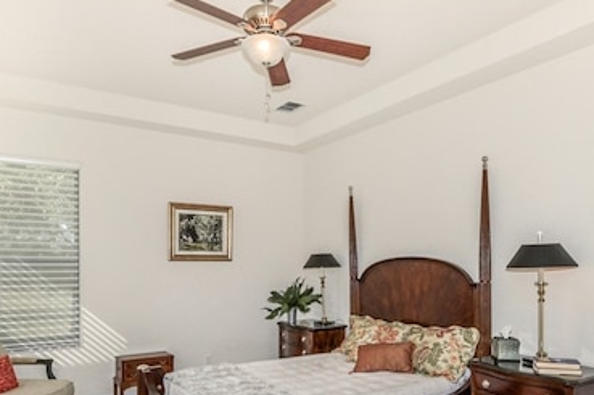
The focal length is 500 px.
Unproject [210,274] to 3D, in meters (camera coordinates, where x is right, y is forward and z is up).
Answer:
(-1.06, 6.11, -0.96)

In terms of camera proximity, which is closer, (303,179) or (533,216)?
(533,216)

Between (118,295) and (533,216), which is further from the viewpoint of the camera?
(118,295)

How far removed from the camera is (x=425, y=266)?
4.68 meters

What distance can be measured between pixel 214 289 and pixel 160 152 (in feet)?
5.70

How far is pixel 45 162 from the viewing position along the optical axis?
533 cm

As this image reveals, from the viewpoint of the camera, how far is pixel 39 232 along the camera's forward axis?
5.25 m

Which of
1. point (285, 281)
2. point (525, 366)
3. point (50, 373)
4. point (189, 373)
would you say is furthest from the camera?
point (285, 281)

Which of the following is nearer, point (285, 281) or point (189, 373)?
point (189, 373)

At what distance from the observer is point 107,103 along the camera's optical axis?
5336mm

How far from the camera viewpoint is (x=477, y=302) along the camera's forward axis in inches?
162

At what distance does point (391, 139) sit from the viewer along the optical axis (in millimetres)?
5329

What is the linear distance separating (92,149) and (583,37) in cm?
466

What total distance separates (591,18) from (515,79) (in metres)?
0.86

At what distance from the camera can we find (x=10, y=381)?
13.9 ft

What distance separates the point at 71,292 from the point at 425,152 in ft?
12.9

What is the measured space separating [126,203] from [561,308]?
4.45m

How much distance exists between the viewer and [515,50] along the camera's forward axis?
3.71 metres

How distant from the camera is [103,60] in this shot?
4513 millimetres

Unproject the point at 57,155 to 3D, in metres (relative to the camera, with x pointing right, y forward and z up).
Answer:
(-2.46, 5.36, 0.40)

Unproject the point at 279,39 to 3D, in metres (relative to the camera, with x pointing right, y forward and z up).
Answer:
(-0.09, 2.84, 0.84)

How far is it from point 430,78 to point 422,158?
2.66ft

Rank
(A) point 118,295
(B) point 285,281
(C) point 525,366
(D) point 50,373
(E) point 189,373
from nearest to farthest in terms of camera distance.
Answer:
(C) point 525,366 < (E) point 189,373 < (D) point 50,373 < (A) point 118,295 < (B) point 285,281
